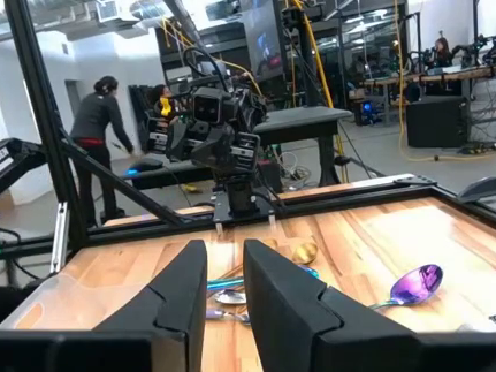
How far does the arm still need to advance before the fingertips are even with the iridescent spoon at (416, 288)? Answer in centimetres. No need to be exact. 25 centimetres
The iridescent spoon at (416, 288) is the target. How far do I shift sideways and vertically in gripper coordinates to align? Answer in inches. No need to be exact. 9 inches right, then 8 inches down
